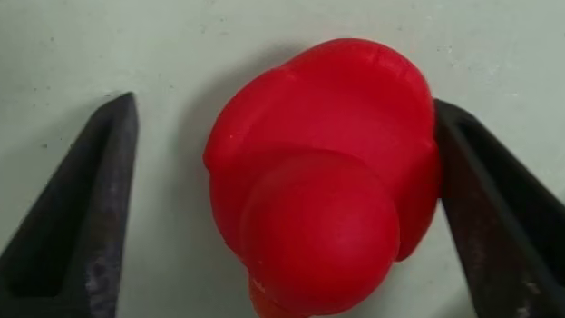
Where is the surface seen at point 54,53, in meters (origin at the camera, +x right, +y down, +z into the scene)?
(-0.049, -0.023, 0.122)

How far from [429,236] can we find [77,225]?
7.8 centimetres

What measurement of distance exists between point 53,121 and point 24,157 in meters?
0.01

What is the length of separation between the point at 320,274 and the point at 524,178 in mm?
41

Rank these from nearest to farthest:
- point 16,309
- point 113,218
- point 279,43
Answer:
point 16,309
point 113,218
point 279,43

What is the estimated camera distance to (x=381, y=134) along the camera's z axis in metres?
0.11

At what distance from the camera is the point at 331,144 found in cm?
11.2

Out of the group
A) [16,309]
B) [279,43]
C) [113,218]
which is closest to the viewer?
[16,309]

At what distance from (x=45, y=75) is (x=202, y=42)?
3.5cm

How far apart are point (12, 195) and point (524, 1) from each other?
121mm

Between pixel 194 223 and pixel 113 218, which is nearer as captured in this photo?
pixel 113 218

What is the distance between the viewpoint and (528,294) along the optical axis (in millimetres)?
88

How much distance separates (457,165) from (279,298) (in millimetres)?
43

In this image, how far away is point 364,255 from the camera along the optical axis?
0.09 meters

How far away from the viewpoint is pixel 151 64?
0.12 m

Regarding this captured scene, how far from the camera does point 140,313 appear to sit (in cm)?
13.0

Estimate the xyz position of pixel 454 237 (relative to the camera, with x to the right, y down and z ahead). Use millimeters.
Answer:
(33, 15, 115)

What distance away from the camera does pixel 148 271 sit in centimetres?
12.9

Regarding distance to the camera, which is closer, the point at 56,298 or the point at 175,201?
the point at 56,298

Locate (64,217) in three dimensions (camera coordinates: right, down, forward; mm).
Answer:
(-35, 9, 93)

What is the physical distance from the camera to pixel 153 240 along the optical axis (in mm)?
129

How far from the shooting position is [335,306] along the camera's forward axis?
0.309 ft

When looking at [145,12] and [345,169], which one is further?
[145,12]
